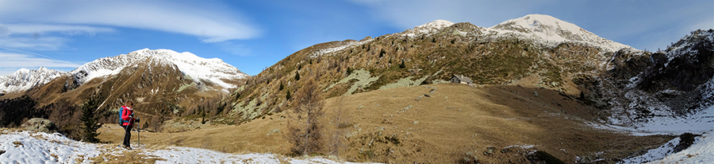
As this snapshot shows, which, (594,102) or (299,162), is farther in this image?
(594,102)

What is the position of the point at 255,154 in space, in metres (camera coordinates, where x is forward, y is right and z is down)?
(20.23, -7.79, 5.55)

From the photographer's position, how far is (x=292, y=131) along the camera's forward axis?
28359 millimetres

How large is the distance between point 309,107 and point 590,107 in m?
52.2

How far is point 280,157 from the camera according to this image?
21625mm

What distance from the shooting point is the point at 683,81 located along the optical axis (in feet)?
160

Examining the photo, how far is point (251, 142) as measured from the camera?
40.6m

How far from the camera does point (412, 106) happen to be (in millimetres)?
41656

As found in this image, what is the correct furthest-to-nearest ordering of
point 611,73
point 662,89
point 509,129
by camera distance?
point 611,73 > point 662,89 > point 509,129

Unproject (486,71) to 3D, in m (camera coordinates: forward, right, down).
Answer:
(72.56, 35.56, -2.94)

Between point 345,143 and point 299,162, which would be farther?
point 345,143

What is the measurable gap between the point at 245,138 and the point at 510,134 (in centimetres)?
3770

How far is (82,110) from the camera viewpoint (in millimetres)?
44219

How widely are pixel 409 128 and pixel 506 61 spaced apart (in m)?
60.6

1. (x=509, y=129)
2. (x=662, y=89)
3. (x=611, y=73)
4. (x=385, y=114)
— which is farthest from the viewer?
(x=611, y=73)

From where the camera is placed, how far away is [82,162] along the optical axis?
10852mm

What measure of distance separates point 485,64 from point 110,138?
95688 millimetres

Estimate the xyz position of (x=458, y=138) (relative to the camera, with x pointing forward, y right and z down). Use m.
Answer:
(28.66, 10.95, 6.05)

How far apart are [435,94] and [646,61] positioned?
58787 millimetres

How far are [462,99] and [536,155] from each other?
22.6 m

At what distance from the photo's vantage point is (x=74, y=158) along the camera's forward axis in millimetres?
10922

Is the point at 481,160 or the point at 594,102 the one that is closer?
the point at 481,160

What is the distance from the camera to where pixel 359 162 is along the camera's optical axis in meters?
24.6
